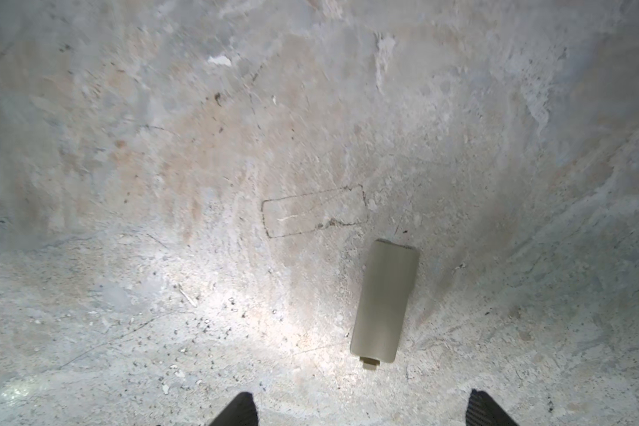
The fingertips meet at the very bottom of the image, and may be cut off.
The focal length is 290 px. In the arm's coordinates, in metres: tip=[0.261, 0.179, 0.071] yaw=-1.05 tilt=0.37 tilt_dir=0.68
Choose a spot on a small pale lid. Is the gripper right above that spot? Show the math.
Small pale lid: pixel (384, 303)
Going straight down, the gripper lands at: (363, 333)
Offset right in the picture ≈ 0.010 m
Offset up in the picture ≈ 0.016 m
Picture right, in the arm's axes = (cos(yaw), sin(yaw)) = (cos(-1.05), sin(-1.05)) = (0.498, -0.867)
Picture up, in the arm's axes = (-sin(yaw), cos(yaw)) = (0.867, 0.498)
Move = offset right × picture right + offset up × picture up = 0.010 × (0.498, -0.867) + 0.016 × (0.867, 0.498) = (0.019, -0.001) m
New position = tip + move = (0.261, 0.179) + (0.019, -0.001) = (0.280, 0.178) m
Length of the move = √(0.019² + (-0.001)²) = 0.019 m
Lined up (within 0.02 m)? 0.019 < 0.02, so yes
